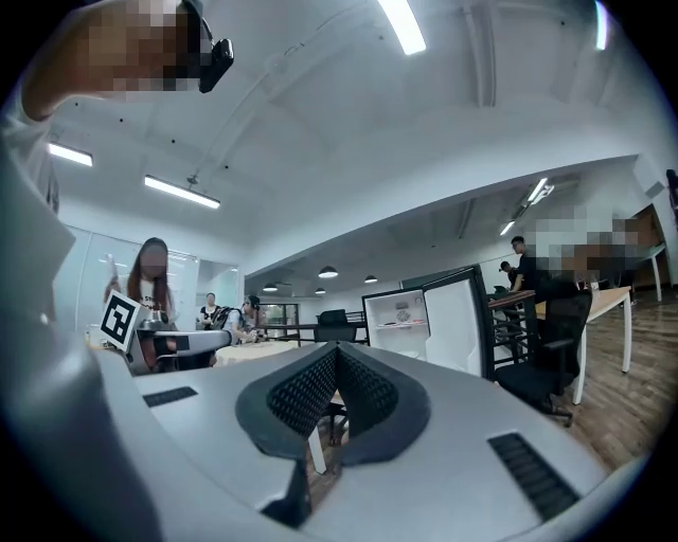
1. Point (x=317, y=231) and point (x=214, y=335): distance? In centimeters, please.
237.8
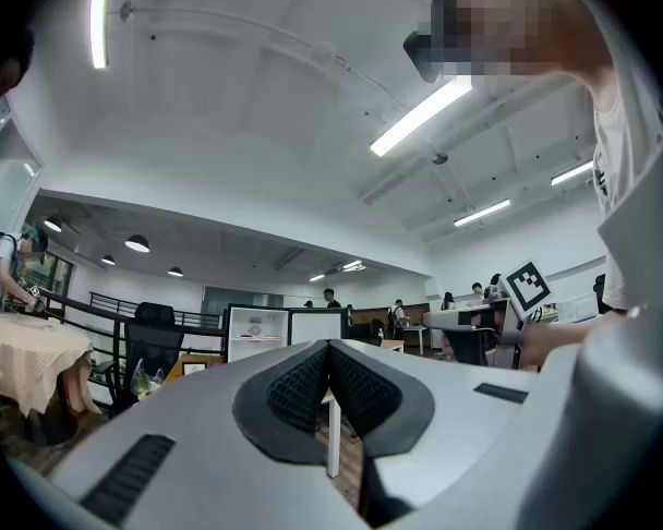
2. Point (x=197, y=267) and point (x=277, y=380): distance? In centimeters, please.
592.8
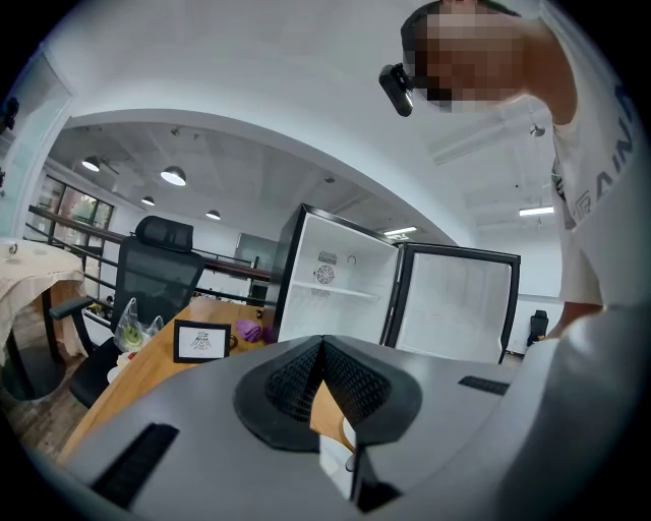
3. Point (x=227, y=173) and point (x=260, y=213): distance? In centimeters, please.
182.6
